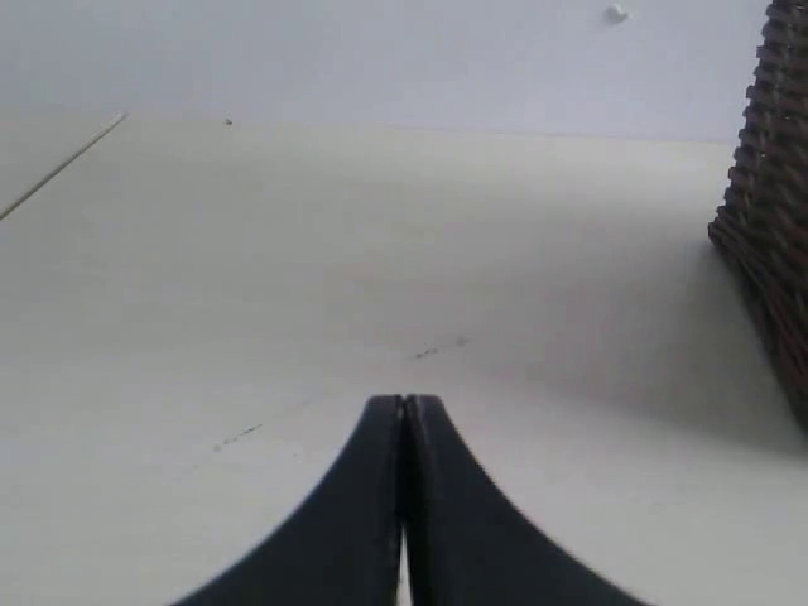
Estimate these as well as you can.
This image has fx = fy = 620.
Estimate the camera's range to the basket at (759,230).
About 421 millimeters
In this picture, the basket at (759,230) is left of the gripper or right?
Right
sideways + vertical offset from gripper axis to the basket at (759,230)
Right 238 millimeters and down 48 millimeters
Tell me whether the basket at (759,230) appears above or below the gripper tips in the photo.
Above
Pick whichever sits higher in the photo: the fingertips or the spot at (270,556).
The fingertips
